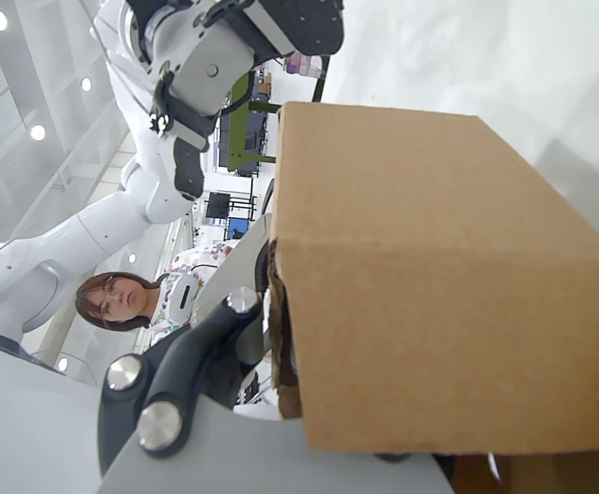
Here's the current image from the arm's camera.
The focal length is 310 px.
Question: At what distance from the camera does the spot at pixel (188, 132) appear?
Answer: 18.8 cm

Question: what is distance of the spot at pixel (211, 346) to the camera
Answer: 7.4 cm

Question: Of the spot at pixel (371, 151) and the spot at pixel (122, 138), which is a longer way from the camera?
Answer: the spot at pixel (122, 138)

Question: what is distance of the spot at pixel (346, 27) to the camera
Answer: 37.8 cm

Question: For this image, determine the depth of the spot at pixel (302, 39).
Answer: 16.3 cm

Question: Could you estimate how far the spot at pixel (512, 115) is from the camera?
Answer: 14.4 cm

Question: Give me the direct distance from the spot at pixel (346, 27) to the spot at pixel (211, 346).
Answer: 44.7 cm

